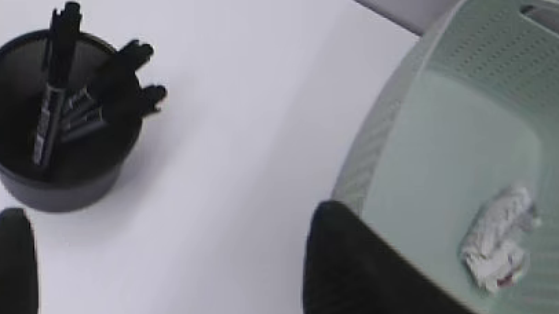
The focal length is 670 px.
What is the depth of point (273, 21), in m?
0.464
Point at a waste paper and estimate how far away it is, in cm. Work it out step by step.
Pixel: (497, 230)
Endpoints: (476, 284), (529, 193)
Span in pixels = √((529 − 476)² + (284 − 193)²) = 105 px
Actual span ≈ 7.0 cm
Depth = focal length × actual span / span in pixels = 670 × 7.0 / 105 = 44.7 cm
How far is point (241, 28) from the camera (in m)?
0.459
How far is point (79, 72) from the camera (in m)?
0.357
